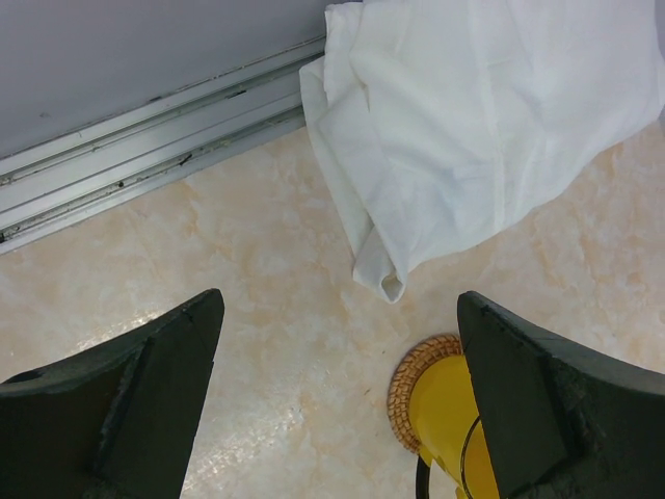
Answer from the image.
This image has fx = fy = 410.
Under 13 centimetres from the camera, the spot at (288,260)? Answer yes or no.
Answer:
no
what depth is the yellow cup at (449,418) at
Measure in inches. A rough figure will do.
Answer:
11 inches
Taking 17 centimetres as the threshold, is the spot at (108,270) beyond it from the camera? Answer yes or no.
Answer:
yes
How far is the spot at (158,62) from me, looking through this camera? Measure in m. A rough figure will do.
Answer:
0.26 metres
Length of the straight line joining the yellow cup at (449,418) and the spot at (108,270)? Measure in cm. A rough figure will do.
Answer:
25 centimetres
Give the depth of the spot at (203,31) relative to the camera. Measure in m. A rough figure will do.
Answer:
0.25 metres
